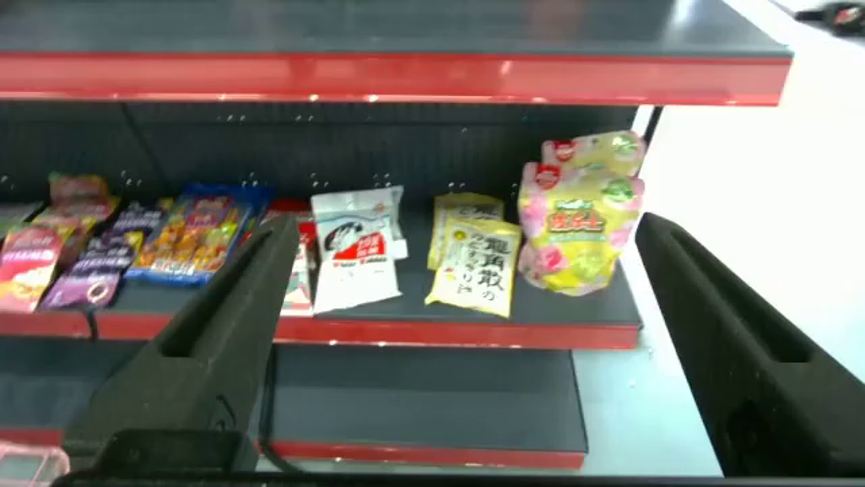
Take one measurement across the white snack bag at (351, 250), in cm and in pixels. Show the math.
Actual span ≈ 12.9 cm
Opposite edges: (320, 251), (397, 249)
Span in the image = sqrt((397 - 320)^2 + (251 - 249)^2) = 77 px
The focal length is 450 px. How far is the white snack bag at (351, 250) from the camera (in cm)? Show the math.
Distance = focal length * actual span / span in the image = 450 * 12.9 / 77 = 75.4 cm
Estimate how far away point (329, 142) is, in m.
0.821
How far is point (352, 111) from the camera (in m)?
0.775
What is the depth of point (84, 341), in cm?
114.8
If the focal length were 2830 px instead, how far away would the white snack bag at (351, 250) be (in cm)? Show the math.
Distance = focal length * actual span / span in the image = 2830 * 12.9 / 77 = 474.1 cm
